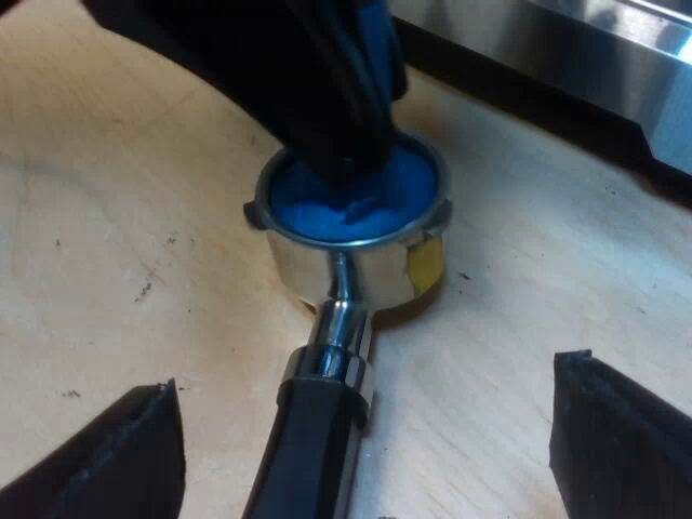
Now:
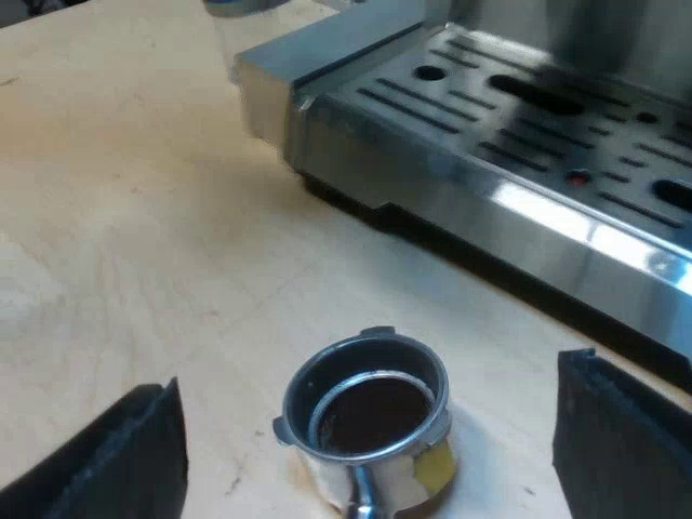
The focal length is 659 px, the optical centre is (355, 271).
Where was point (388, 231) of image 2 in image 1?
hidden
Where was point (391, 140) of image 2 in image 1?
out of view
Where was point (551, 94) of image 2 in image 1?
out of view
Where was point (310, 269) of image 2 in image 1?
hidden
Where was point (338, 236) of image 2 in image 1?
hidden
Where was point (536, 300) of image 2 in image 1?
[482, 94]
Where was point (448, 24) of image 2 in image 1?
out of view
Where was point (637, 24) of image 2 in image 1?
out of view
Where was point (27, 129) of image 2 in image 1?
out of view
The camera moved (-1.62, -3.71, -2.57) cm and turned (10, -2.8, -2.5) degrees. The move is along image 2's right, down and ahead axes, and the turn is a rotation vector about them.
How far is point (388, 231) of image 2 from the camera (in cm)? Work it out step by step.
Match in image 1: hidden, so can't triangulate
Depth ≈ 35.8 cm
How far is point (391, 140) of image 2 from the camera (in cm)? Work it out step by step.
Match in image 1: out of view, so can't triangulate
Depth ≈ 32.4 cm
